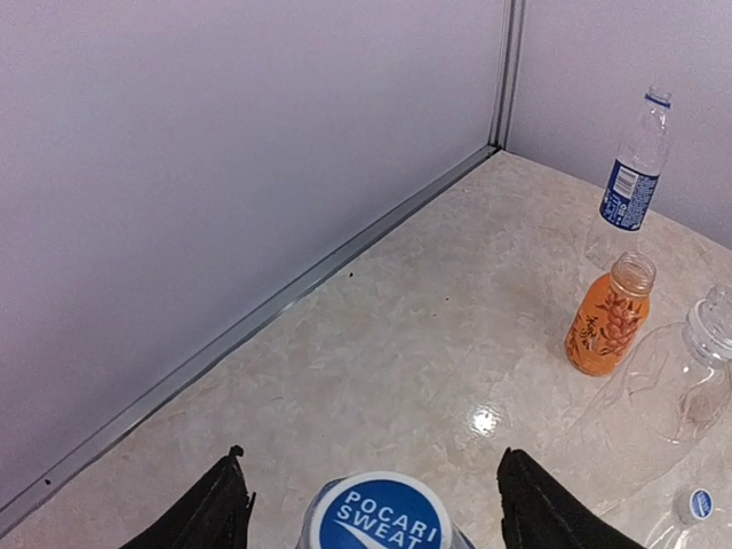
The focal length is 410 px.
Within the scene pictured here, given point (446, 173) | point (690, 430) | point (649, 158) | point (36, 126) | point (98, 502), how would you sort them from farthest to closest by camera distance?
point (446, 173), point (649, 158), point (690, 430), point (98, 502), point (36, 126)

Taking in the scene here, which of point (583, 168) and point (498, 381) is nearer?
point (498, 381)

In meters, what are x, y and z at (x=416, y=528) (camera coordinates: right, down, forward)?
(0.010, 0.051, 0.069)

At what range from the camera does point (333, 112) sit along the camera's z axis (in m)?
0.395

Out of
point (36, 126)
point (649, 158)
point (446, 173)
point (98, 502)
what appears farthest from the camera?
point (446, 173)

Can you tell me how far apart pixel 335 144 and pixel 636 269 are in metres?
0.320

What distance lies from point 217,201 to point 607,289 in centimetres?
34.1

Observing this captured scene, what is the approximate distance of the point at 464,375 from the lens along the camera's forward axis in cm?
34.5

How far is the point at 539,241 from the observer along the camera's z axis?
0.495 metres

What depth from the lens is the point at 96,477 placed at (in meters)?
0.256

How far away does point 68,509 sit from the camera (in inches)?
9.02

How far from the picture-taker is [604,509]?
24.0 centimetres

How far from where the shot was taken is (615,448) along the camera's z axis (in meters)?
0.279

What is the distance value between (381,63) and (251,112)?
18.4 cm

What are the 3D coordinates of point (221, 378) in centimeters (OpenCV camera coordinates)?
(-13.2, 9.3, 34.2)

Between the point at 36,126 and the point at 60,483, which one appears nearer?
the point at 36,126

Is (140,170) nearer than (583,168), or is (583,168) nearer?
(140,170)

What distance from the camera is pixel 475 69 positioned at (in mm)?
596

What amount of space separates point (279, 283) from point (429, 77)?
33.8cm

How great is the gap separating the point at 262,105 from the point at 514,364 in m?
0.324

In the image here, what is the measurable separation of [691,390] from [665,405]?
0.047 metres

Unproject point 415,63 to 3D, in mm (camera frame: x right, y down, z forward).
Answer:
(62, -270, 466)

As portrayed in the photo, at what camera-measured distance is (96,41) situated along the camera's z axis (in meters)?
0.189
